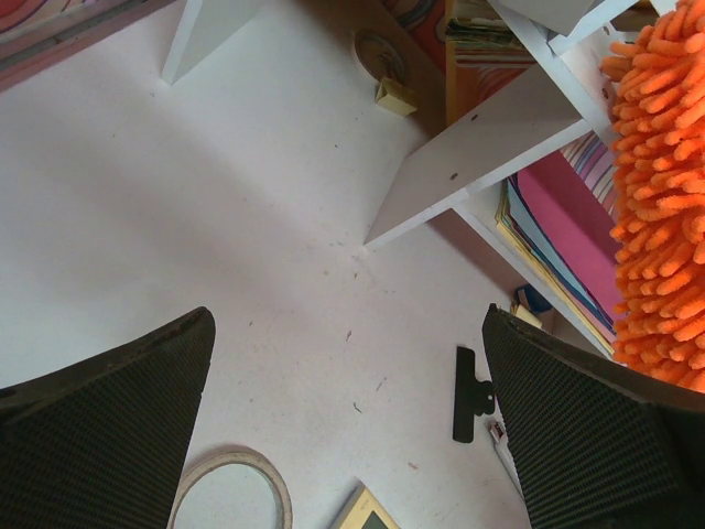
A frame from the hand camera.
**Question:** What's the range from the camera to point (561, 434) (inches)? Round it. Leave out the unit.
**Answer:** 4

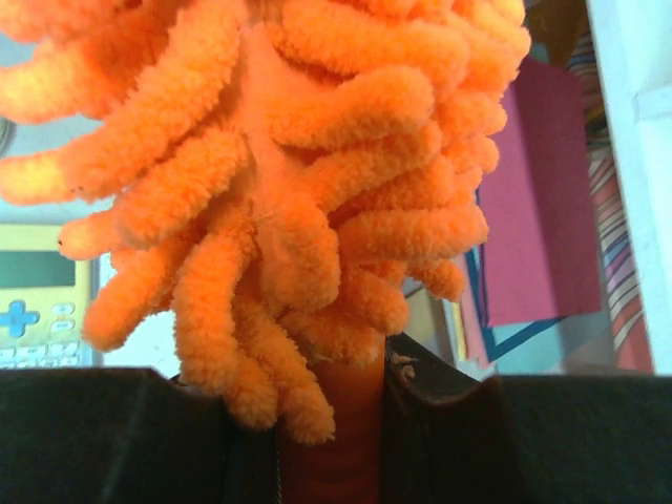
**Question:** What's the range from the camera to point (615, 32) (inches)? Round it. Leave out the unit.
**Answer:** 7

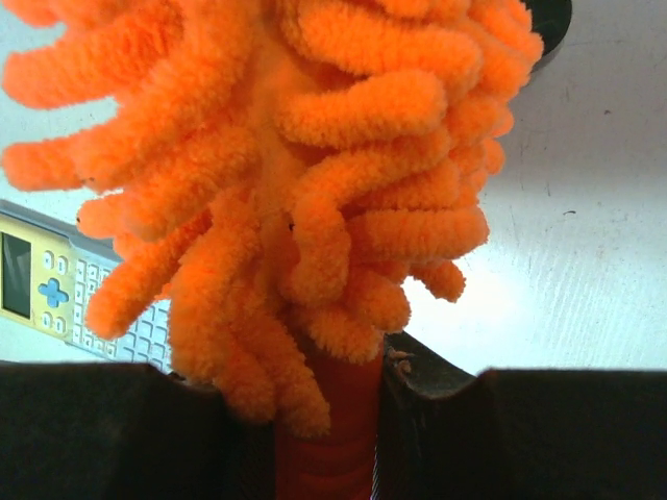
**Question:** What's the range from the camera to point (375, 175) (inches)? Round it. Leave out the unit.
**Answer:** 3

